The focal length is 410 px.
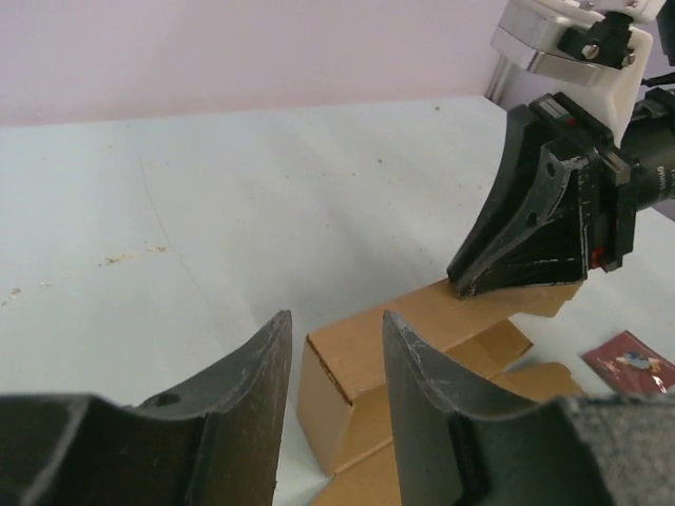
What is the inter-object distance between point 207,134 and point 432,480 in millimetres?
572

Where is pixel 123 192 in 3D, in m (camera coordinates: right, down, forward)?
(-0.241, -0.073, 0.449)

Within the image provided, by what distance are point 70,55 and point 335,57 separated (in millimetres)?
363

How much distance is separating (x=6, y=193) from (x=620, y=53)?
52.8 cm

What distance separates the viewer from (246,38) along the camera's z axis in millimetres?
564

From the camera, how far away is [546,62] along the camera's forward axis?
18.6cm

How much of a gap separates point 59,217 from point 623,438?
0.49 m

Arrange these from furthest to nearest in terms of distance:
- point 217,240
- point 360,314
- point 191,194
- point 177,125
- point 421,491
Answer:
point 177,125 → point 191,194 → point 217,240 → point 360,314 → point 421,491

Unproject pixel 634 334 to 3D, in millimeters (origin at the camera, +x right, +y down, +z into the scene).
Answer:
(301, 79, 418)

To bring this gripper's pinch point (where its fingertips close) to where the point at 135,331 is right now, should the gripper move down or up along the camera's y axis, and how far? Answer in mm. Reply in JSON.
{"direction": "down", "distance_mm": 42}

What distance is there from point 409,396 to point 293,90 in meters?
0.64

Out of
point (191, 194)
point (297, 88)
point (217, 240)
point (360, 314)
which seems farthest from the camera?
point (297, 88)

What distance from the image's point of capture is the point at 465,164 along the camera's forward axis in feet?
2.02

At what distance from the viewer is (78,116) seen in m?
0.53

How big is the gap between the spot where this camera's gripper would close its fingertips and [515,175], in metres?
0.15

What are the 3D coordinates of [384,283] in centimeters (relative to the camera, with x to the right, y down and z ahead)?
(4.3, 2.5, 41.3)

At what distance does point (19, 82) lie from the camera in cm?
47.9

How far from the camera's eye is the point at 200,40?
0.54 m

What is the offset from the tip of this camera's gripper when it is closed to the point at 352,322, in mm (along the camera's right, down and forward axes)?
(9, 21, 102)

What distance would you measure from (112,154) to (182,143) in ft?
0.28

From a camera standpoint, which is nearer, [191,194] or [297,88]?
[191,194]

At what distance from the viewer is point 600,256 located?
241 millimetres

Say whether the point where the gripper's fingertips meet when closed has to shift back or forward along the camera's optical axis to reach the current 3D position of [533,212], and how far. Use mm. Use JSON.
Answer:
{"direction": "forward", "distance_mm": 84}

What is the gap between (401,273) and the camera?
1.401 feet

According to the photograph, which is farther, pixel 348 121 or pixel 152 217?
pixel 348 121

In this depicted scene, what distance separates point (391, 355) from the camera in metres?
0.12
